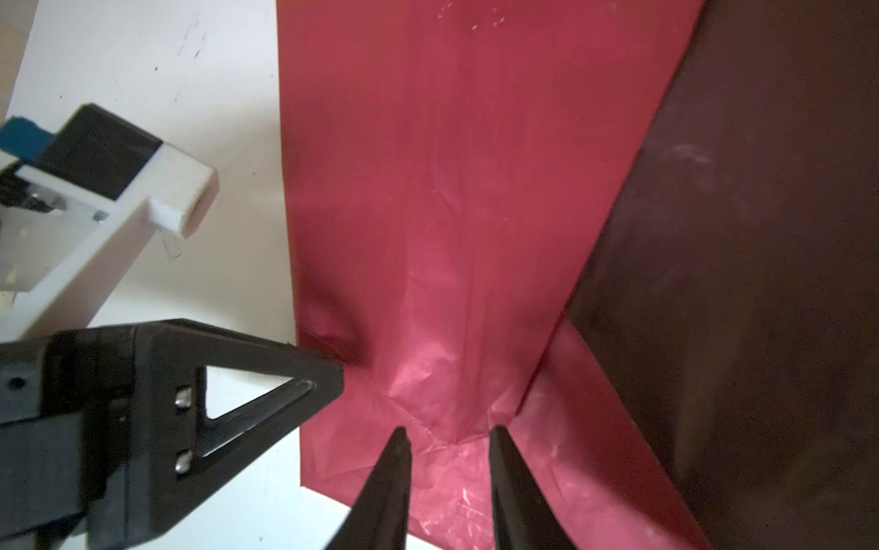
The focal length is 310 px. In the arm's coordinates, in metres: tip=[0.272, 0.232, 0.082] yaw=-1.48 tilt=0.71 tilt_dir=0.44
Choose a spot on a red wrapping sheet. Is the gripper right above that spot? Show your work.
Red wrapping sheet: at (465, 117)
Going straight down, the gripper lands at: (482, 398)
Error right in the picture ~ -0.005 m
Error up in the picture ~ 0.150 m
Picture right, in the arm's axes = (cos(yaw), sin(yaw)) = (cos(-1.48), sin(-1.48)) = (0.091, -0.996)
Picture up, in the arm's axes = (-sin(yaw), cos(yaw)) = (0.996, 0.091)
Move = error right * picture right + error up * picture up = -0.005 * (0.091, -0.996) + 0.150 * (0.996, 0.091) = (0.149, 0.019) m
Goal = tip + move = (0.272, 0.232) + (0.149, 0.019) = (0.421, 0.251) m
Distance to move = sqrt(0.149**2 + 0.019**2) = 0.150 m
Lined up (within 0.02 m)? 0.150 >= 0.02, so no
